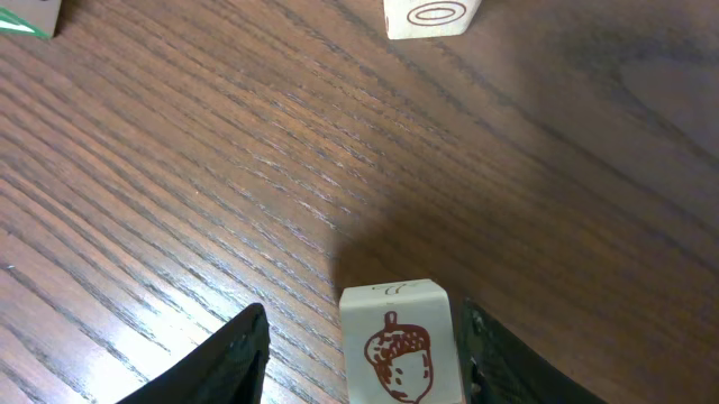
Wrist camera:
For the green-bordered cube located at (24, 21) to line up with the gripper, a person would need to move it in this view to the right.
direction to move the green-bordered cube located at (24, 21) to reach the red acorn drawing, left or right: right
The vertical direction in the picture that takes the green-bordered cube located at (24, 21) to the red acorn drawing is down.
